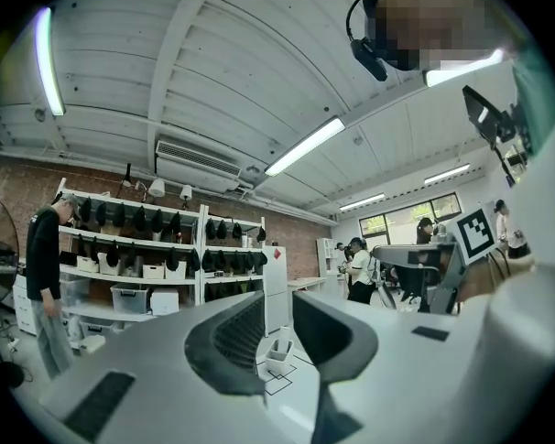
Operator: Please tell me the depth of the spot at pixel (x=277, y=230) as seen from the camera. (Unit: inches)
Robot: 142.0 inches
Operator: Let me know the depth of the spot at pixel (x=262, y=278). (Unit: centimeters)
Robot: 217.9 centimeters
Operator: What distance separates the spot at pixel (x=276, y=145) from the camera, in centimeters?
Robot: 202.5 centimeters
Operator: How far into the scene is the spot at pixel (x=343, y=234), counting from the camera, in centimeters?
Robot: 495.9 centimeters
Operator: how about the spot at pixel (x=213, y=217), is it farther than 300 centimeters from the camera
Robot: no
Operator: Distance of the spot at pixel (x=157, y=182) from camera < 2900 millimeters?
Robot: yes
